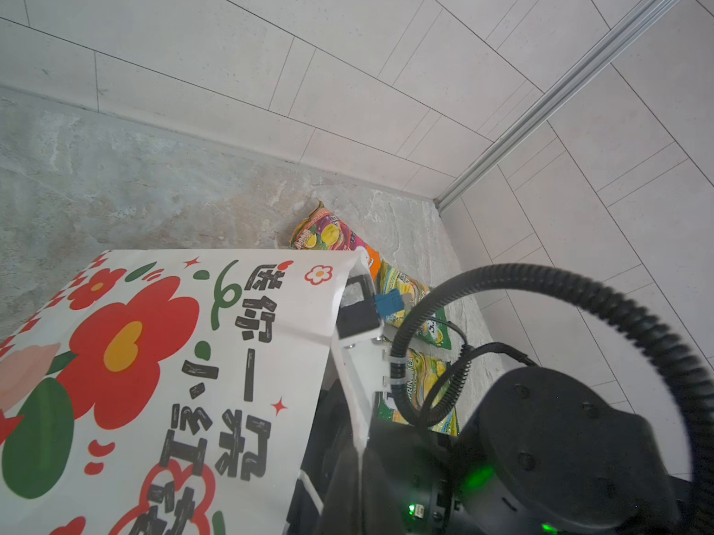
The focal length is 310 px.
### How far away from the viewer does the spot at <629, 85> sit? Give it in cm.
Its depth is about 65 cm.

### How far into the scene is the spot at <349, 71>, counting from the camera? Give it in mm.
550 mm from the camera.

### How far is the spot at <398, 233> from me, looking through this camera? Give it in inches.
Its depth is about 29 in.

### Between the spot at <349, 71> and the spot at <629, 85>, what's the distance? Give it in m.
Approximately 0.57 m.

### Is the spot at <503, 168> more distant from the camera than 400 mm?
Yes.

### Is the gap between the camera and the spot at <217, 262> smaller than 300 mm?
Yes.

